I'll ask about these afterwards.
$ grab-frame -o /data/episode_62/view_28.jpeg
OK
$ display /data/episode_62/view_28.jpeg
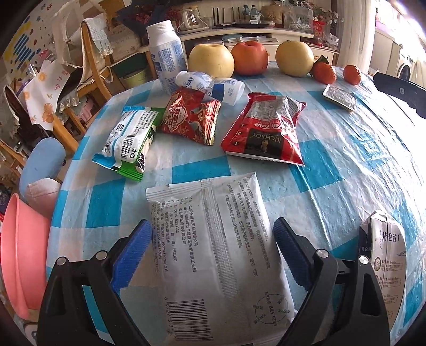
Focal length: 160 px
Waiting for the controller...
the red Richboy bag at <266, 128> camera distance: 0.156 m
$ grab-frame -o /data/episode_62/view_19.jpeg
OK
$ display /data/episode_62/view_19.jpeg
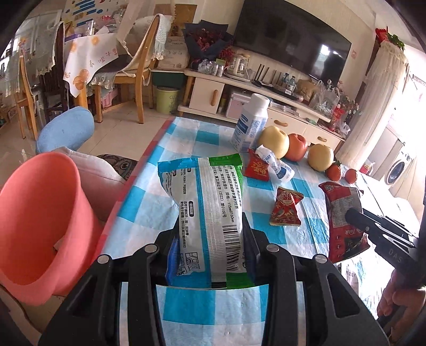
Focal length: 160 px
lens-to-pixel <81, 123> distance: 0.389 m
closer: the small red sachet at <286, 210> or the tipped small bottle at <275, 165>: the small red sachet
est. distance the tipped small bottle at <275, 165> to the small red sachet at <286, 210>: 0.097 m
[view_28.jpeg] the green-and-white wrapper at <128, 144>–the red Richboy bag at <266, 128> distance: 0.146 m
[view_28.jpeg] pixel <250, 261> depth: 0.086 m
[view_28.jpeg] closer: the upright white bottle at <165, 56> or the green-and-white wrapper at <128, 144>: the green-and-white wrapper
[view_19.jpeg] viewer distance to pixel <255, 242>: 0.084 m
